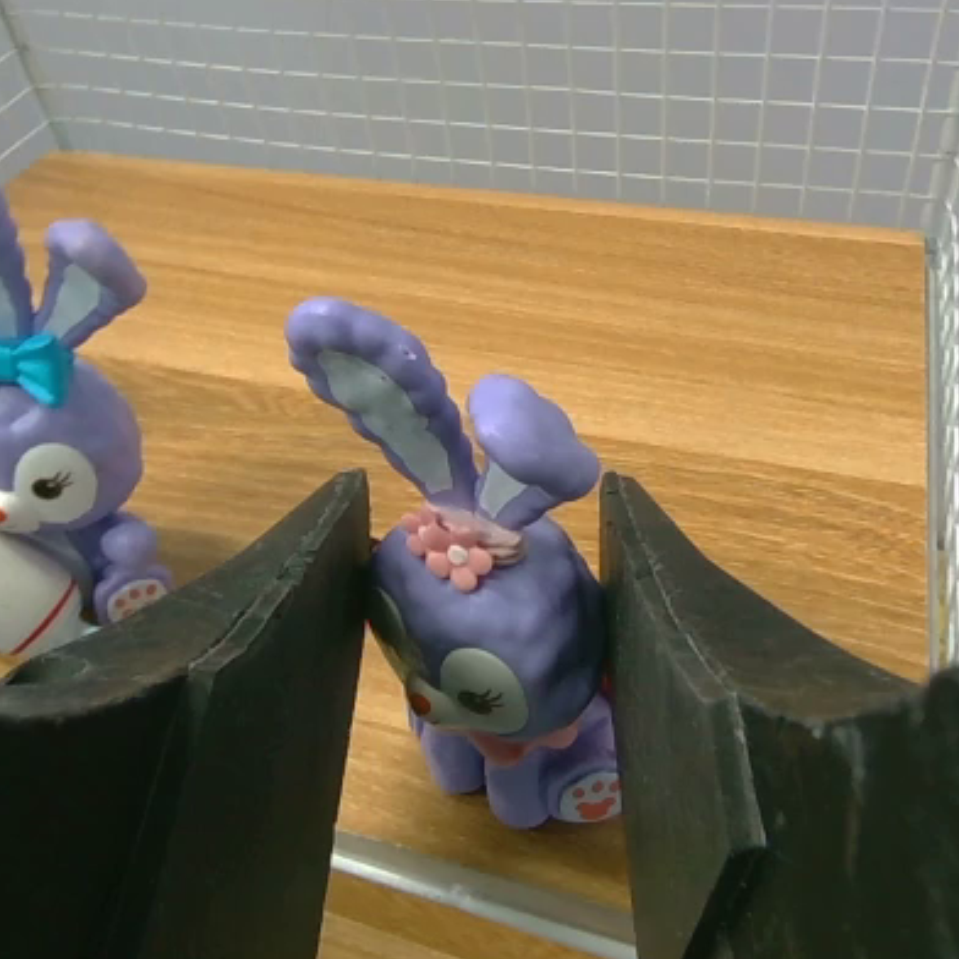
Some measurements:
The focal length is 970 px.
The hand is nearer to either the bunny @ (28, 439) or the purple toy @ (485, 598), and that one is the purple toy.
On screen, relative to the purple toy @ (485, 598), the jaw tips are higher.
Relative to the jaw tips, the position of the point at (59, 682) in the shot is lower.
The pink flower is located 0.03 meters from the end effector's fingertips.
